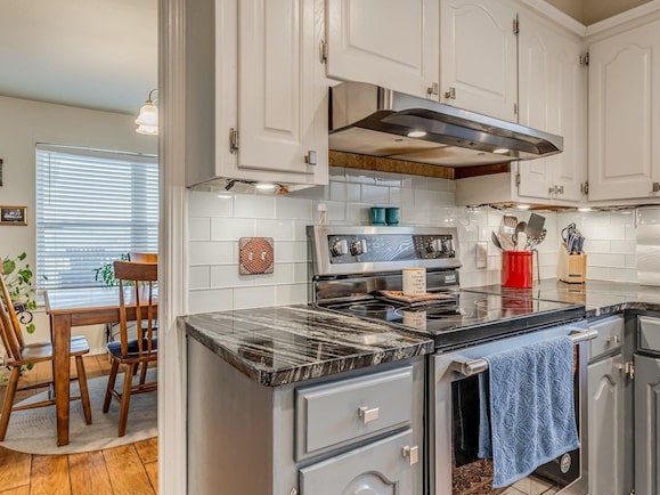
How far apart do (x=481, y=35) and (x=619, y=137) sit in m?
0.99

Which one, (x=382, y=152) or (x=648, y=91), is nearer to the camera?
(x=382, y=152)

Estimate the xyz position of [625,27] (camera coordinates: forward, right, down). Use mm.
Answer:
(2174, 1485, -1103)

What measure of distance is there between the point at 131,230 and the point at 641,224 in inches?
183

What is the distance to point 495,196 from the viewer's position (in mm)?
2010

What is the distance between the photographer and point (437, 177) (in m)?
2.10

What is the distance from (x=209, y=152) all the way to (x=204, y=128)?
3.4 inches

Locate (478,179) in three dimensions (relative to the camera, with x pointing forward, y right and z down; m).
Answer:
(2.08, 0.71, -0.33)

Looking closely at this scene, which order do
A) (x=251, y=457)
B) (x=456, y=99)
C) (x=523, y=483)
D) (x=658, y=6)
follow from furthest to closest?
(x=658, y=6), (x=456, y=99), (x=523, y=483), (x=251, y=457)

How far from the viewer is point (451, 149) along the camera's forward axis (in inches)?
67.4

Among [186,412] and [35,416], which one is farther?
[35,416]

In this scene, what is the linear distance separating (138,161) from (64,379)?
300cm

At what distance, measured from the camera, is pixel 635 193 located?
6.95ft

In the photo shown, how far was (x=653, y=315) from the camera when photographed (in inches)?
66.4

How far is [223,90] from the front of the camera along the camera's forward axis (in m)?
1.19

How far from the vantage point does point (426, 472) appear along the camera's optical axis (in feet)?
3.68

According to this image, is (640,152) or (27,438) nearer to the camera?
(640,152)

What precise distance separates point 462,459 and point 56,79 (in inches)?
164

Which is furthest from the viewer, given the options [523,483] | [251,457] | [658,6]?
[658,6]

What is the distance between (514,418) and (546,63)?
1703mm

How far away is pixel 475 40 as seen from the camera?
1.76 m

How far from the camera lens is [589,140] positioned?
2.30m

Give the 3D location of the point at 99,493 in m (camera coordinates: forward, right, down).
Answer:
(2.00, -1.06, 1.13)
